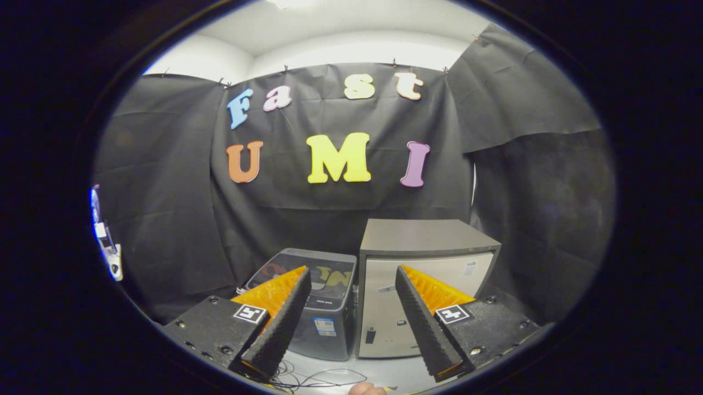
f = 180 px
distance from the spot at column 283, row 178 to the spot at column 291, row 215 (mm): 271
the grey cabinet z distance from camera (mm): 380
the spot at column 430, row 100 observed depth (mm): 888
